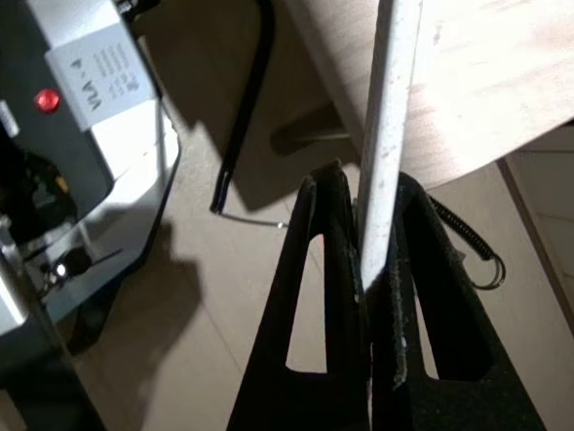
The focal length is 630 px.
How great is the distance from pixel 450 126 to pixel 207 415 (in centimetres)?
89.1

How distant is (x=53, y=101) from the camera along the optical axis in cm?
75.4

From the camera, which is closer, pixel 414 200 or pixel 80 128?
pixel 414 200

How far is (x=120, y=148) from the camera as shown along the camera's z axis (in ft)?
2.54

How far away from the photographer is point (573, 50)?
31.6 centimetres

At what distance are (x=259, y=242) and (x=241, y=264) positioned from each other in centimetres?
4.9

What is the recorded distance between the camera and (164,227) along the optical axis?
3.446 feet

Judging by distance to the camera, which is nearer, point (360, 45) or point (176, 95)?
point (360, 45)

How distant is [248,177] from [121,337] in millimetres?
339

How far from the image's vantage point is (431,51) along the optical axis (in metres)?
0.30

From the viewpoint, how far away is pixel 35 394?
1.529 ft

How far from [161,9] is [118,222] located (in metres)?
0.43

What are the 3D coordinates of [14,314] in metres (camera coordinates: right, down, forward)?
(-0.193, 0.070, 0.454)

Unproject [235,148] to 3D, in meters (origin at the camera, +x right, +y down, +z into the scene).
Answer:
(-0.085, -0.114, 1.062)

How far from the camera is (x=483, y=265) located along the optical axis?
1155 mm

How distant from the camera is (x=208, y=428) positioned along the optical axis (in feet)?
3.57

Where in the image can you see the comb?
(395,45)
